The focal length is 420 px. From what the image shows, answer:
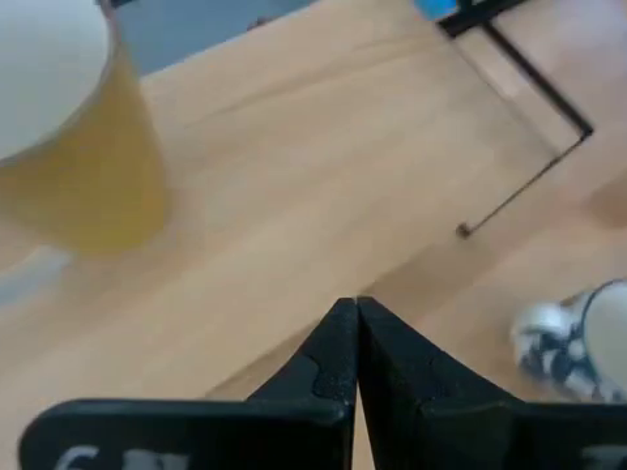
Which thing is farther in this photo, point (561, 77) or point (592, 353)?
point (561, 77)

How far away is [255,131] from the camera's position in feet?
0.899

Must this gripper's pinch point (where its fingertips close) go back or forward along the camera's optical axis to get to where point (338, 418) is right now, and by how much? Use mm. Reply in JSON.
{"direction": "back", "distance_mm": 74}

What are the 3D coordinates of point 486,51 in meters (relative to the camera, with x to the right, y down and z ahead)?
(0.211, -0.223, 0.513)

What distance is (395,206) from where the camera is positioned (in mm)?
265

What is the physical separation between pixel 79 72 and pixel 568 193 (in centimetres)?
47.3

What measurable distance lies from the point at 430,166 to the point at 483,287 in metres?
0.183

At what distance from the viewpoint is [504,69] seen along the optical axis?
507 millimetres

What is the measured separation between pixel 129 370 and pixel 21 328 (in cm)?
6.2

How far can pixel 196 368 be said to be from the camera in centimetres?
22.1

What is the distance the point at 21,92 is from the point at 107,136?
28 millimetres

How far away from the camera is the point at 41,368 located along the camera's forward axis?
214 millimetres

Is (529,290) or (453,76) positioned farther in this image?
(529,290)

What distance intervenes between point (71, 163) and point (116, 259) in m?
0.103

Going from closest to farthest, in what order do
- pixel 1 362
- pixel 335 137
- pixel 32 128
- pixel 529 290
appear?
pixel 32 128
pixel 1 362
pixel 335 137
pixel 529 290

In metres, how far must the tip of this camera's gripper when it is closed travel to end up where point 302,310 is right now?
0.130

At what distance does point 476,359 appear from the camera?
0.382m

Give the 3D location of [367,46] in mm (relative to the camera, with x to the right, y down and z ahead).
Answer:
(39, -137, 307)

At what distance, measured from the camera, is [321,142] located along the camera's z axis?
276 mm

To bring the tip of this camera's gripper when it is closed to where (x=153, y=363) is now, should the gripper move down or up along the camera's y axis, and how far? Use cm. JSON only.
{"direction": "down", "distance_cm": 4.7}

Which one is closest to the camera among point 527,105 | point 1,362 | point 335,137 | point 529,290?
point 1,362

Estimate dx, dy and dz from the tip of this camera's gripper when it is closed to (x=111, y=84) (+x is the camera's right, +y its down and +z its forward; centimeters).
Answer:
(-8.0, -7.2, 3.6)

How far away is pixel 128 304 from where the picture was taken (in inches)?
9.01

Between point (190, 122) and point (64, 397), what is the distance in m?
0.173

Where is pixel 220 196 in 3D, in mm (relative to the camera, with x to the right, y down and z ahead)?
(-56, -23, 256)

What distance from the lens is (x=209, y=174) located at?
260 mm
